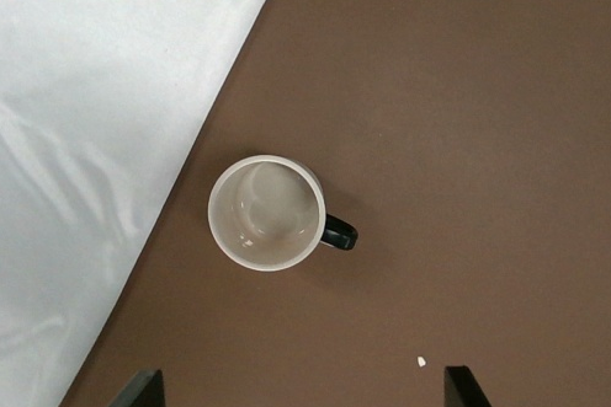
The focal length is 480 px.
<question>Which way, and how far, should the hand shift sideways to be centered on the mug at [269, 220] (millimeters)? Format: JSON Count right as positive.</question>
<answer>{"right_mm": -53}</answer>
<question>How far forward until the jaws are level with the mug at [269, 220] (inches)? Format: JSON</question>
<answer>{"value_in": 12.2}</answer>
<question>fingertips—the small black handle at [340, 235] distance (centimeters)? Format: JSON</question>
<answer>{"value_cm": 24.6}</answer>
